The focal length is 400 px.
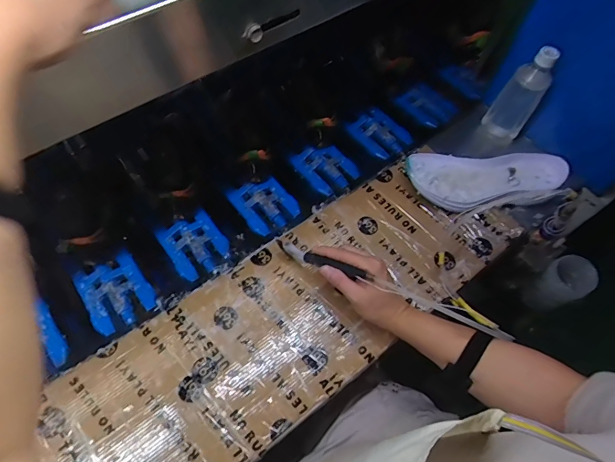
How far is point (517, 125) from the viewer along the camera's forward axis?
2.494 feet

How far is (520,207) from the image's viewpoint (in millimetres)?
696

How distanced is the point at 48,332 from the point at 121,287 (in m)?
0.115

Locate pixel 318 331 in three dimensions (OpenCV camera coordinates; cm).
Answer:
(1.6, 14.5, 58.3)

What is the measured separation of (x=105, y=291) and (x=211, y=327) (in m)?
0.195

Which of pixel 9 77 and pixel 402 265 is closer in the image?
pixel 9 77

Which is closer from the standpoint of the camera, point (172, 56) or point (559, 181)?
point (559, 181)

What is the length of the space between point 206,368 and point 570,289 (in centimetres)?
62.4

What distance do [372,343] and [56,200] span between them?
498 mm

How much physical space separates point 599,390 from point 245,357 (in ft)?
1.358

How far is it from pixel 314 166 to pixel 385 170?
13.8 cm

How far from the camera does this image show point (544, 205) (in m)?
0.676

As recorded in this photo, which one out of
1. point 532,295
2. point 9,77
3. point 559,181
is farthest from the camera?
point 532,295

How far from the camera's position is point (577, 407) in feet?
1.366

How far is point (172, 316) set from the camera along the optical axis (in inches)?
22.88

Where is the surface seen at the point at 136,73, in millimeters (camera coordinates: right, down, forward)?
(-349, -323, 825)

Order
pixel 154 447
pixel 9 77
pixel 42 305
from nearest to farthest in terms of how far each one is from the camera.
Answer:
pixel 9 77
pixel 154 447
pixel 42 305

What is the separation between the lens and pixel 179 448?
50.3 cm

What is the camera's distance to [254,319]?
58.7cm

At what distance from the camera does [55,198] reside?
579 millimetres

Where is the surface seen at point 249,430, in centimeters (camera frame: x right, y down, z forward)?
(-7.5, 25.6, 51.9)

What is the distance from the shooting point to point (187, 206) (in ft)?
2.338

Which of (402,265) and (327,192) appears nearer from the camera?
(402,265)
